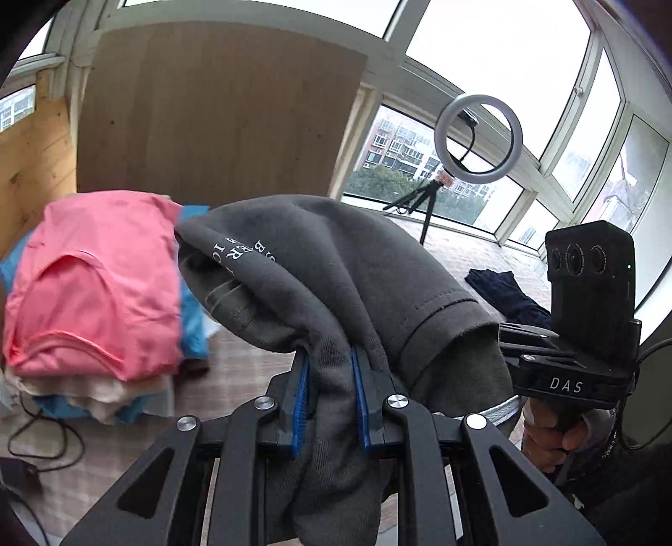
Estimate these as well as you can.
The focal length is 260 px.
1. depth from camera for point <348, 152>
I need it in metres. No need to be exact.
0.57
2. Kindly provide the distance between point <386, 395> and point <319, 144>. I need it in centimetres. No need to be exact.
49
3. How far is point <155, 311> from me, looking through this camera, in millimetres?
182
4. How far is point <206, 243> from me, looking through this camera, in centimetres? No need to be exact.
12
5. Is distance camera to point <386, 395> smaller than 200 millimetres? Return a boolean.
true
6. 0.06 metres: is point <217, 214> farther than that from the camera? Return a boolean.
true
